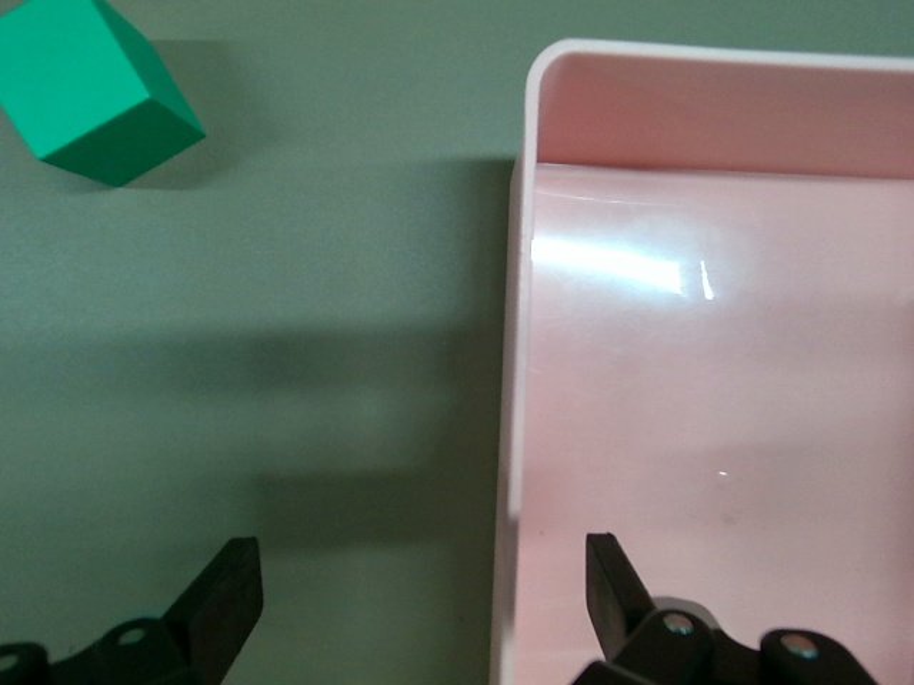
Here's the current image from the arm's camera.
From the wrist cam's viewpoint, getting the tool on the pink tray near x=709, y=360 means going up.
The fingertips would draw even with the pink tray after a forward move of 10.5 cm.
Distance from the fingertips to the green cube: 20.0 cm.
Measured sideways from the fingers, the position of the pink tray is 13.2 cm right.
